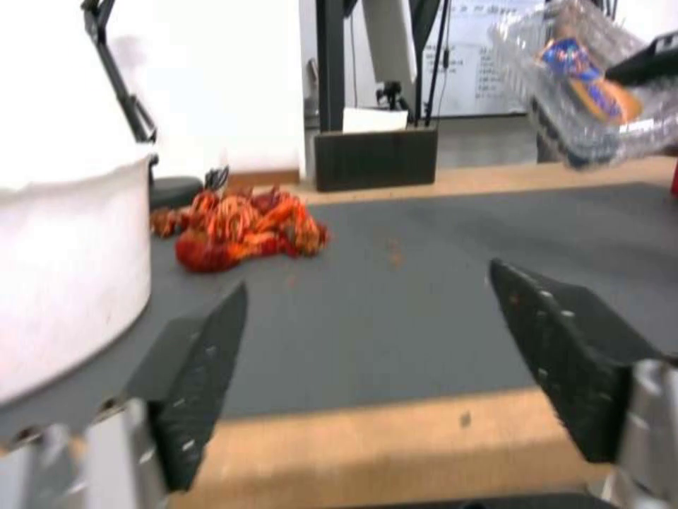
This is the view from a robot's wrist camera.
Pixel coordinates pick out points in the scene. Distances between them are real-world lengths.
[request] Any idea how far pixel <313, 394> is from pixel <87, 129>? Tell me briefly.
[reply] Best guess: 0.765 metres.
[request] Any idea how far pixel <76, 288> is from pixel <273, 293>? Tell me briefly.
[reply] Best guess: 0.130 metres.
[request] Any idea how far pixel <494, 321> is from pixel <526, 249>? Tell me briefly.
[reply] Best guess: 0.144 metres.
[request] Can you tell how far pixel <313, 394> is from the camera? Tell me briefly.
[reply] About 0.180 metres.
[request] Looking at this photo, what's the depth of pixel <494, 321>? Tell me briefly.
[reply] That's 0.231 metres.
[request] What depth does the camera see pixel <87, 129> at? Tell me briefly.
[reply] The camera is 0.699 metres from pixel <87, 129>.
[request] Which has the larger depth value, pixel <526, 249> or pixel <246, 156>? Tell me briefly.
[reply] I'd go with pixel <246, 156>.
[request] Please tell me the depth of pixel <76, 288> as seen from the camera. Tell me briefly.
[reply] Roughly 0.182 metres from the viewpoint.
